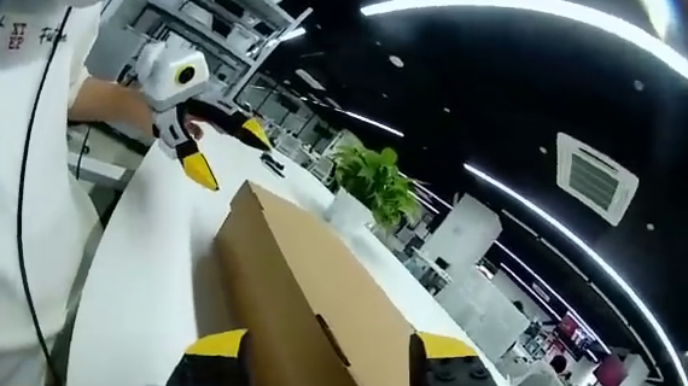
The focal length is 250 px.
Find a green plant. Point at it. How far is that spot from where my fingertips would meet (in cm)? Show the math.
Where the fingertips would meet: at (341, 326), depth: about 12.8 cm
Green plant: at (367, 173), depth: about 79.3 cm
Forward = object depth - fingertip depth = 79.3 - 12.8 = 66.5 cm
Right of the fingertips: about 14.0 cm
Down from the fingertips: about -21.5 cm
Total distance = sqrt(forward^2 + right^2 + down^2) = sqrt(66.5^2 + 14.0^2 + (-21.5)^2) = 71.3 cm
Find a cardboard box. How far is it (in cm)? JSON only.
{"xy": [330, 337], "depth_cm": 14.1}
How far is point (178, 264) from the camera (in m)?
0.235
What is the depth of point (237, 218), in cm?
29.5
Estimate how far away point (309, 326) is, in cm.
15.3
